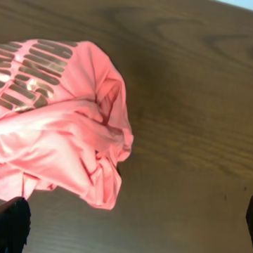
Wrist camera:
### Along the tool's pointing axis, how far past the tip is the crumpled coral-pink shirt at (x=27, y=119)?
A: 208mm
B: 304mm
A

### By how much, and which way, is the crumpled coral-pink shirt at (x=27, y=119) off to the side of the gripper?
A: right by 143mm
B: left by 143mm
B

